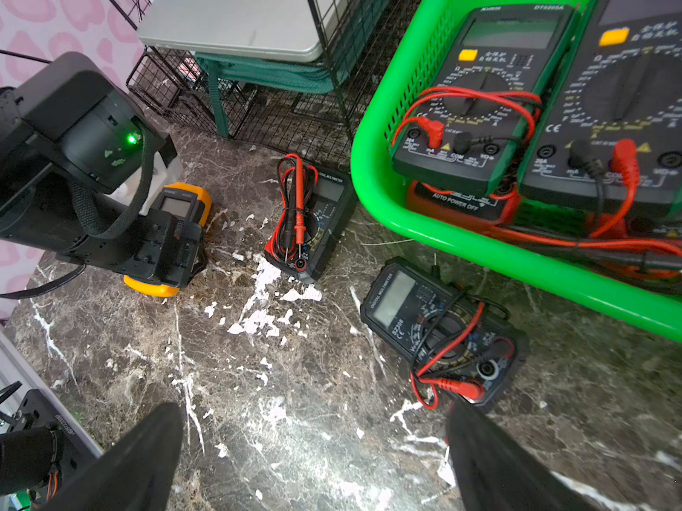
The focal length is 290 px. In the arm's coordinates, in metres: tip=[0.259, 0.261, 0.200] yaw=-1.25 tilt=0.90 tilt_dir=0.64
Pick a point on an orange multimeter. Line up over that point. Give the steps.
Orange multimeter: at (184, 199)
Spot straight below the gripper: (391, 394)
Gap right in the picture ≈ -0.240 m
Gap up in the picture ≈ 0.214 m
Picture right, in the arm's axes = (cos(yaw), sin(yaw)) = (cos(-1.25), sin(-1.25)) = (0.315, -0.949)
Picture up, in the arm's axes = (-sin(yaw), cos(yaw)) = (0.949, 0.315)
Move = gap right · picture right + gap up · picture up = -0.240 · (0.315, -0.949) + 0.214 · (0.949, 0.315) = (0.127, 0.295) m
New position = tip + move = (0.259, 0.261) + (0.127, 0.295) = (0.386, 0.556) m
Distance to move = √(0.127² + 0.295²) = 0.321 m
Already lined up (within 0.02 m)? 0.321 ≥ 0.02, so no
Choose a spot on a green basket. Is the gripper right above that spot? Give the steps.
Green basket: at (414, 61)
Spot straight below the gripper: (391, 394)
Gap right in the picture ≈ 0.054 m
Gap up in the picture ≈ 0.240 m
Picture right, in the arm's axes = (cos(yaw), sin(yaw)) = (cos(-1.25), sin(-1.25)) = (0.315, -0.949)
Picture up, in the arm's axes = (-sin(yaw), cos(yaw)) = (0.949, 0.315)
Move = gap right · picture right + gap up · picture up = 0.054 · (0.315, -0.949) + 0.240 · (0.949, 0.315) = (0.245, 0.024) m
New position = tip + move = (0.259, 0.261) + (0.245, 0.024) = (0.504, 0.285) m
Distance to move = √(0.245² + 0.024²) = 0.246 m
Lined up (within 0.02 m)? 0.246 ≥ 0.02, so no
